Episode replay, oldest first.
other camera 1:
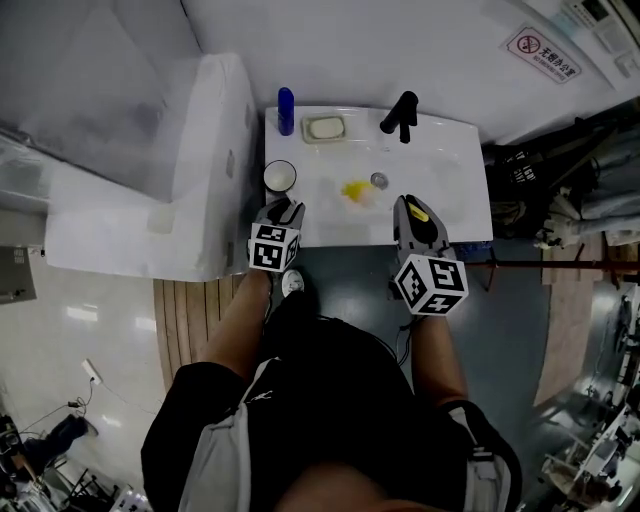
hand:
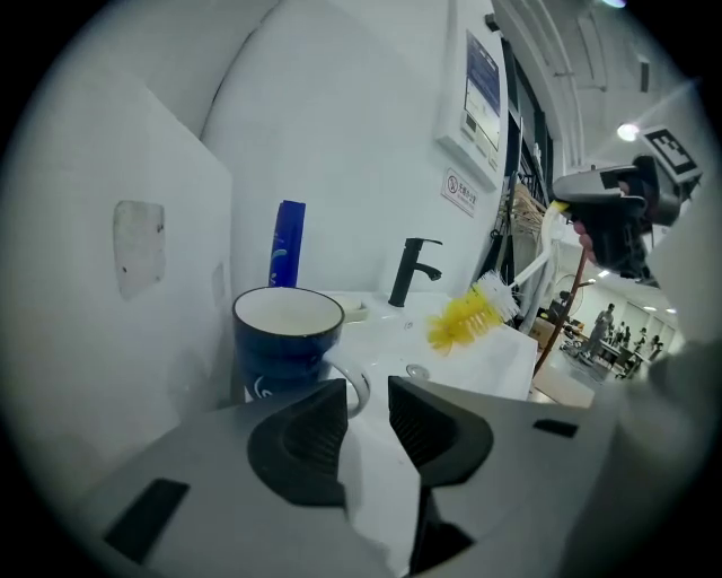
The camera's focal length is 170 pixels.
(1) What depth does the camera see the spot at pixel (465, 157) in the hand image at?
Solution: 19.0 inches.
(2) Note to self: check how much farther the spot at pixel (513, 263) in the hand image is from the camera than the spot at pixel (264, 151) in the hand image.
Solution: 14.7 inches.
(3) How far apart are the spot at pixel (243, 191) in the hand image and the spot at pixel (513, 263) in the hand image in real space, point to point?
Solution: 39.4 inches.
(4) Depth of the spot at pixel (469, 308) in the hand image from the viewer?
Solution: 6.9 inches.
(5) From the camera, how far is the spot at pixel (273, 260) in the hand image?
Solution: 9.4 inches.
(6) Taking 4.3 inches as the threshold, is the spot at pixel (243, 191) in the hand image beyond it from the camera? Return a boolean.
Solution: True
